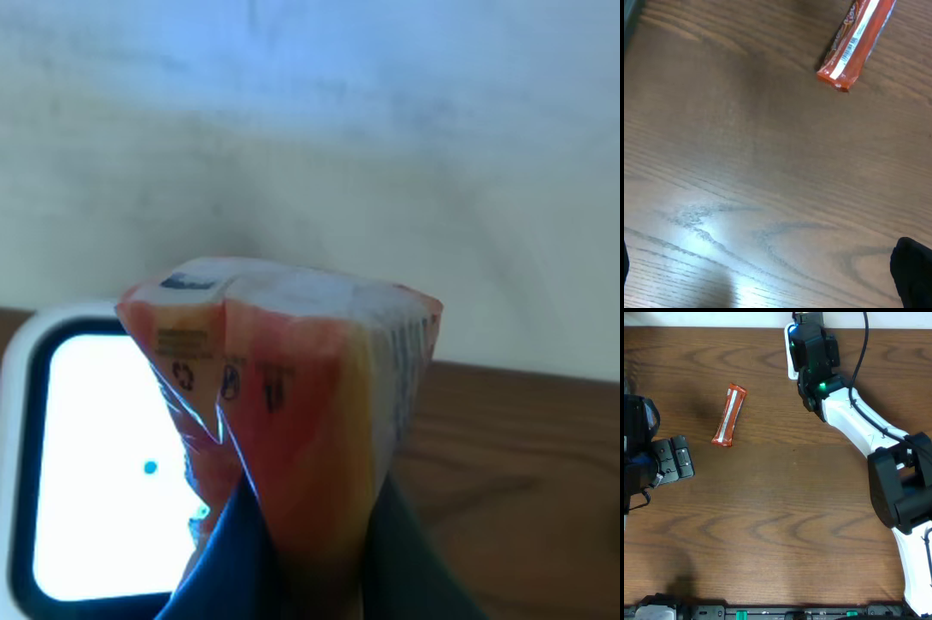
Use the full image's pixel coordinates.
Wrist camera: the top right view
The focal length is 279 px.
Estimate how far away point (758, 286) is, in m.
0.355
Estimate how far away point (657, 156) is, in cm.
34.4
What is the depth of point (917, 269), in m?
0.080
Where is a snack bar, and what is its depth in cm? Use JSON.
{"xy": [855, 43], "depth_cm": 32.6}
